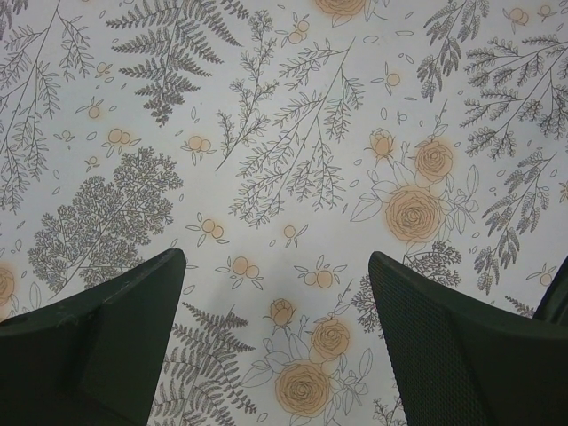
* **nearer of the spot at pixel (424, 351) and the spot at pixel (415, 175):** The spot at pixel (424, 351)
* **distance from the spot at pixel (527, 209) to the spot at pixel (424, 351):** 21 cm
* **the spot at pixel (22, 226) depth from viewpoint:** 26 cm
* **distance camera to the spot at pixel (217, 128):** 25 cm
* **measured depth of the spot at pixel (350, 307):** 25 cm
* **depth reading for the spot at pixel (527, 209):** 24 cm
